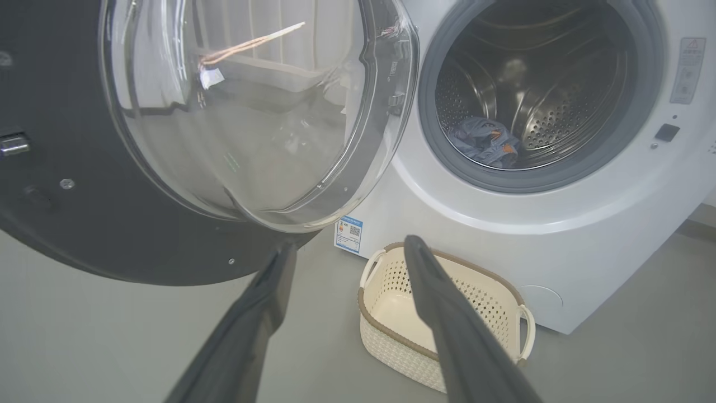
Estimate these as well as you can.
Looking at pixel (67,204) and pixel (470,103), the one further back is pixel (470,103).
Of pixel (71,223) and pixel (215,215), the camera is farther from pixel (215,215).
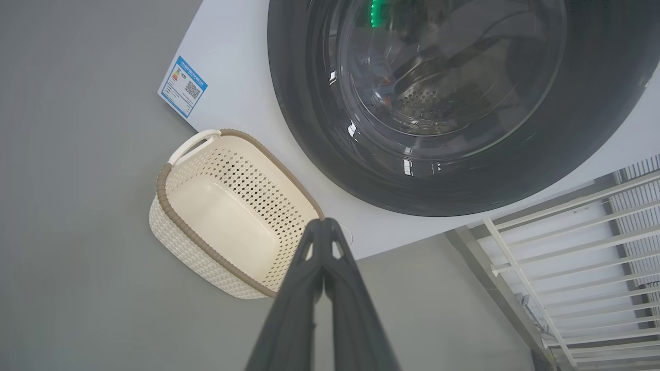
Looking at pixel (520,14) and pixel (71,27), the one further back is pixel (71,27).
Of pixel (515,296) and pixel (70,188), the camera is farther from pixel (515,296).
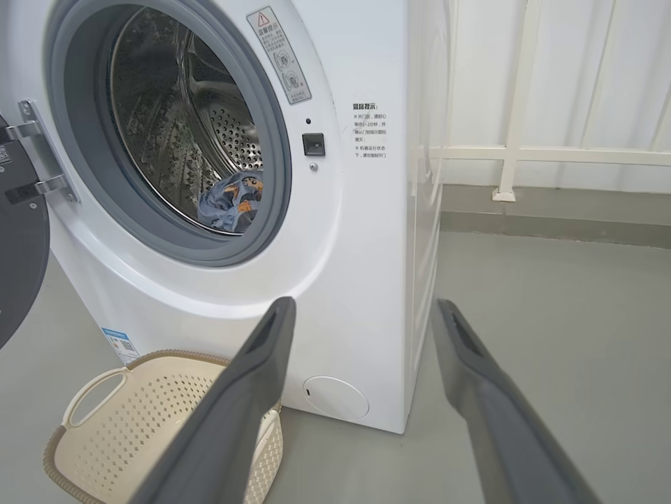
Looking at pixel (374,295) and pixel (627,440), the one further back is pixel (627,440).
Of pixel (578,429) and pixel (441,255), the camera is farther from pixel (441,255).
